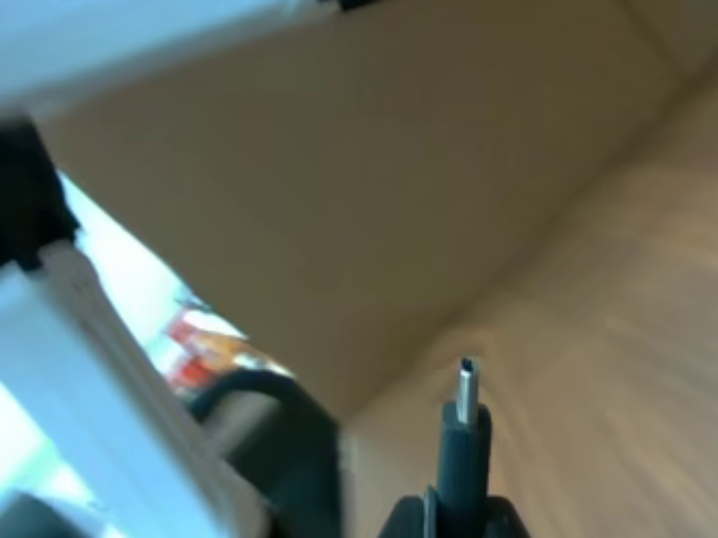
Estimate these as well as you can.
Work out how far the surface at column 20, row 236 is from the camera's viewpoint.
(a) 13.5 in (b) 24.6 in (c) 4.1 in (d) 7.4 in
a
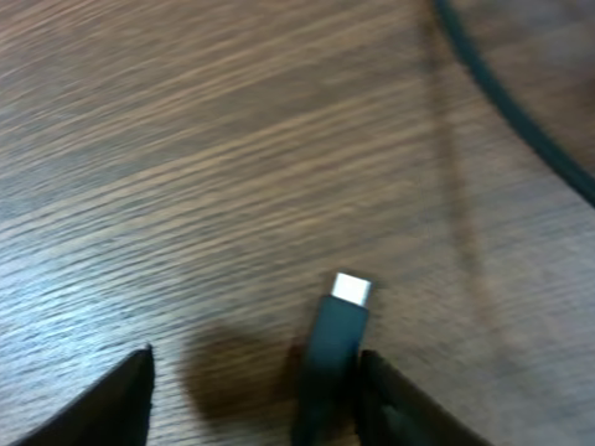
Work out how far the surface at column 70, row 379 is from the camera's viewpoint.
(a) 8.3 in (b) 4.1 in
b
